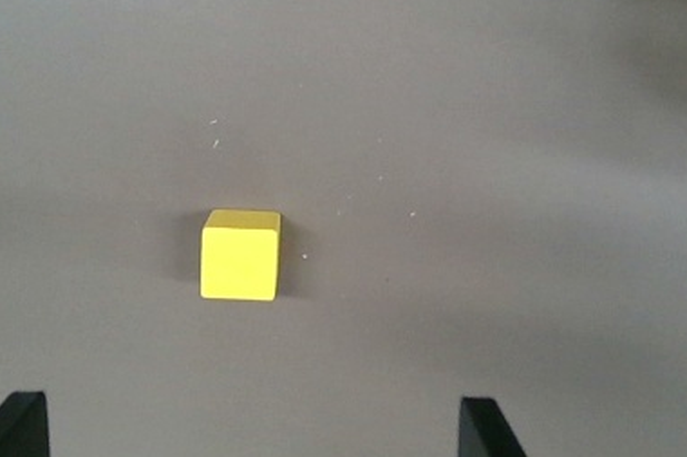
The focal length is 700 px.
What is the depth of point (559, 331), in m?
0.516
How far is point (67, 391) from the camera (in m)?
0.539
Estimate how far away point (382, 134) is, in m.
0.492
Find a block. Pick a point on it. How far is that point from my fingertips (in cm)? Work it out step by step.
Where the fingertips would meet: at (260, 414), depth ≈ 16.4 cm
Block: at (239, 239), depth ≈ 46.0 cm
Forward = object depth - fingertip depth = 46.0 - 16.4 = 29.6 cm
Right of the fingertips ≈ -3.3 cm
Down from the fingertips ≈ -0.8 cm
Straight-line distance = √(forward² + right² + down²) = √(29.6² + (-3.3)² + (-0.8)²) = 29.8 cm
